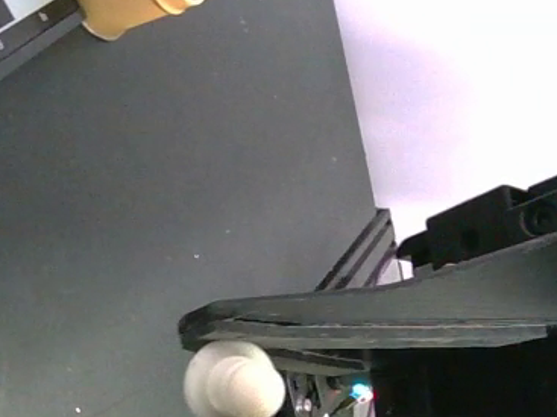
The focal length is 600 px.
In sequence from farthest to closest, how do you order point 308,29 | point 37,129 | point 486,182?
point 486,182 > point 308,29 > point 37,129

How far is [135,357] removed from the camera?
29.4cm

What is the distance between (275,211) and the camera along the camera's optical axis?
472 mm

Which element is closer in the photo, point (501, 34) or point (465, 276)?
point (465, 276)

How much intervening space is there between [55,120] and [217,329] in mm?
204

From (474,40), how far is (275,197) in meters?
0.359

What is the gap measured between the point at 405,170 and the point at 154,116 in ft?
1.577

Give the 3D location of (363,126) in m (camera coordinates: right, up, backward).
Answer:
(0.104, 0.100, -0.765)

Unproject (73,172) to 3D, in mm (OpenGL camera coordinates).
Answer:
(-96, 17, -274)

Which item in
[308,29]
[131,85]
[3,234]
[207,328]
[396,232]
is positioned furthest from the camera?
[396,232]

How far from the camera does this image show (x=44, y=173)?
257 millimetres

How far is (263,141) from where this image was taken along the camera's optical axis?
0.472 meters

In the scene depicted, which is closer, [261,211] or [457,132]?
[261,211]

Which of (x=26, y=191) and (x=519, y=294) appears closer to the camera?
(x=519, y=294)

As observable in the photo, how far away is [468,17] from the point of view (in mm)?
695

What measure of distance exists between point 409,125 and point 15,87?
22.29 inches

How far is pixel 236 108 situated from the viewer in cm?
43.6

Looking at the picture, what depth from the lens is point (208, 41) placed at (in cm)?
41.2

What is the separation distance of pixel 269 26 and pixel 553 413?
1.443 feet

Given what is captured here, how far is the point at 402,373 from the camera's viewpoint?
0.153 meters

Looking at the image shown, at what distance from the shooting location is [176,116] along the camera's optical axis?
362 millimetres

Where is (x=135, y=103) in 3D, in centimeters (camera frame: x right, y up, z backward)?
(-7.8, 5.7, -32.6)

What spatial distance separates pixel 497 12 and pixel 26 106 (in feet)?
1.889
